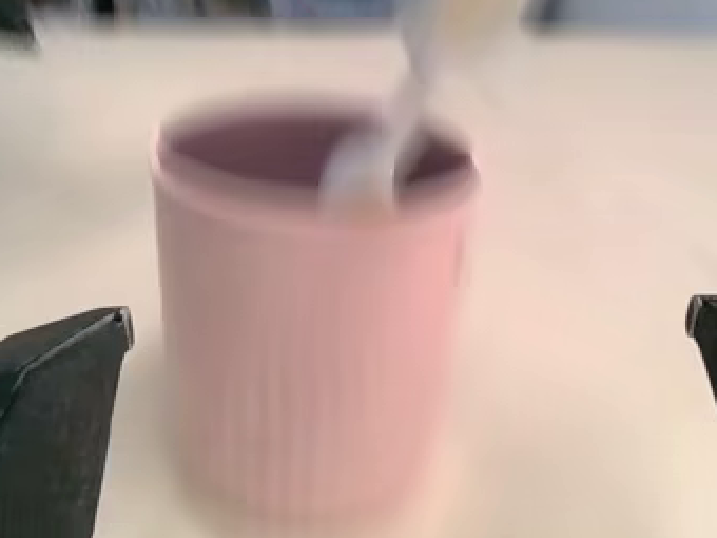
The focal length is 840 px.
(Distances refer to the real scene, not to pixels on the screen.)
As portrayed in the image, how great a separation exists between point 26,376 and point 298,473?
0.446ft

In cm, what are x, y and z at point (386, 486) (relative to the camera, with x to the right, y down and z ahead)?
(0.7, 5.6, 21.5)

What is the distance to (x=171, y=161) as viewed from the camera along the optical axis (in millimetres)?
199

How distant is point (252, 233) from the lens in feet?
0.550

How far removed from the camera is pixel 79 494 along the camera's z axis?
3.30 inches

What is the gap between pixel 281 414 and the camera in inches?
7.59

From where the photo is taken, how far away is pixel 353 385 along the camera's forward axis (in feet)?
0.622

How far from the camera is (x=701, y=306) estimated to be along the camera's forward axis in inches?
3.98

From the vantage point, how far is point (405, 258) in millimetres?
176

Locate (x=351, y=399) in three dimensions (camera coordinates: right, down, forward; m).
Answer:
(-0.002, 0.030, 0.192)

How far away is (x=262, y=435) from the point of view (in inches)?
7.81

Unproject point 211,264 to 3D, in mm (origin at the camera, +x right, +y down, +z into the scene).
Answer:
(-31, -1, 176)

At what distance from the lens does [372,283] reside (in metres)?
0.175

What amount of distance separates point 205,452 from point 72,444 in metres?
0.137
